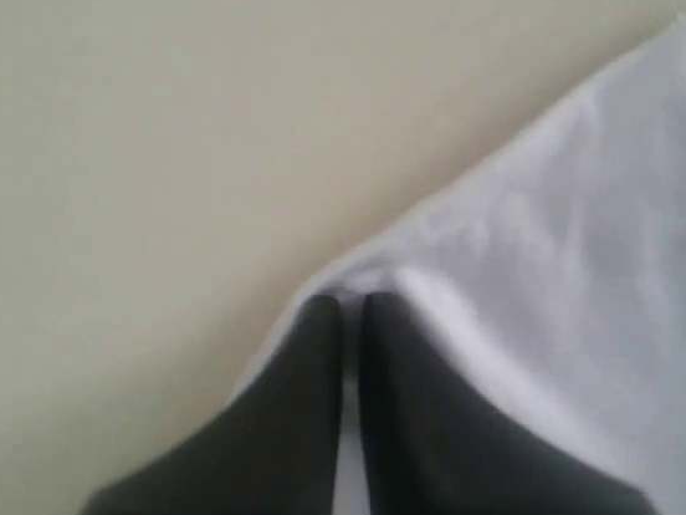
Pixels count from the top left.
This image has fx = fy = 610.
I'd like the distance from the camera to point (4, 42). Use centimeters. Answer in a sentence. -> That's 13.3 cm.
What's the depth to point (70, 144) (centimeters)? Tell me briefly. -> Depth: 13.4 cm.
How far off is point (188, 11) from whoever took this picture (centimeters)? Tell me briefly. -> Estimated at 12.8 cm.
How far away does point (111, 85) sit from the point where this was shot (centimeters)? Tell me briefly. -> 13.2 cm or so.
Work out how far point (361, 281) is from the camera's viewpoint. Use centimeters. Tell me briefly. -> 13.2 cm or so.
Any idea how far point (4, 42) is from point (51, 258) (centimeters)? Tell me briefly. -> Around 4.8 cm.
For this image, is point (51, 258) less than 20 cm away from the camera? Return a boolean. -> True
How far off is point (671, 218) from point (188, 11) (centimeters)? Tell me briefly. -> Straight line: 11.7 cm.
